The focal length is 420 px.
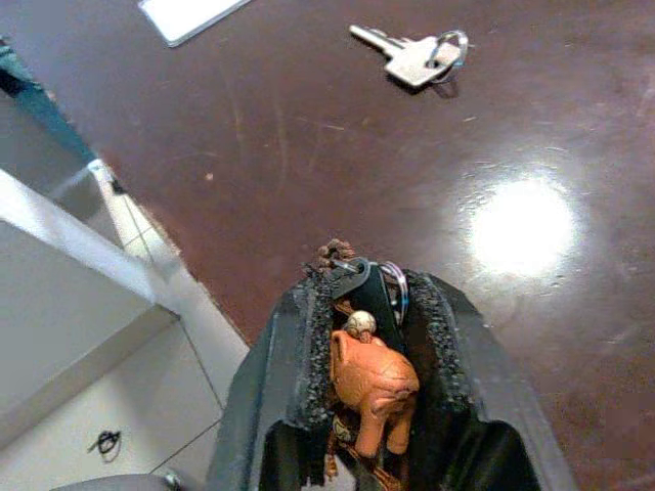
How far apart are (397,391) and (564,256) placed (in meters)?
0.072

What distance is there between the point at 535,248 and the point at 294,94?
11.7cm

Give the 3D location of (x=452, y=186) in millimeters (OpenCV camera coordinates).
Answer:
(42, -18, 138)

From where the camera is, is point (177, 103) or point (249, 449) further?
point (177, 103)

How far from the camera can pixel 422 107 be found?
0.156 metres

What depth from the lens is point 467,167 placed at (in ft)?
0.458

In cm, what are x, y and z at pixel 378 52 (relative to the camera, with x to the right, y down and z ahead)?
(2.2, -8.1, 17.6)

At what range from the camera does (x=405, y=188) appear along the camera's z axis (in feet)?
0.468

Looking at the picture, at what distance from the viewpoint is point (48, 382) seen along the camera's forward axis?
0.894 meters

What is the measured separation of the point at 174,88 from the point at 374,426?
19.2 centimetres

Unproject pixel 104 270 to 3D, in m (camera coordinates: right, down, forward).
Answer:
(-0.409, 0.053, 0.766)

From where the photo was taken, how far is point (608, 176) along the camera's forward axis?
0.414 feet

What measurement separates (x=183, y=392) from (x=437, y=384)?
907mm

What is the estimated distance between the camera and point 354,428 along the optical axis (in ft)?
0.303

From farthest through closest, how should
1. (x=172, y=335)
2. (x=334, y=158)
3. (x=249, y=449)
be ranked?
(x=172, y=335)
(x=334, y=158)
(x=249, y=449)

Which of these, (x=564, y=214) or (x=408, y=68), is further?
(x=408, y=68)

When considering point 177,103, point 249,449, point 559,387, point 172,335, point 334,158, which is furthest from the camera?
point 172,335

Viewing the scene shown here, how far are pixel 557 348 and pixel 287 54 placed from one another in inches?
6.49

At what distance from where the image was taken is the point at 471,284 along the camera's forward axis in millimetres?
123

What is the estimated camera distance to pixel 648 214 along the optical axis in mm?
118

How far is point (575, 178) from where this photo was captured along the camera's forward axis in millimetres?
128

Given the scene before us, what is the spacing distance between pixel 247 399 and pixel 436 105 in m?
0.127
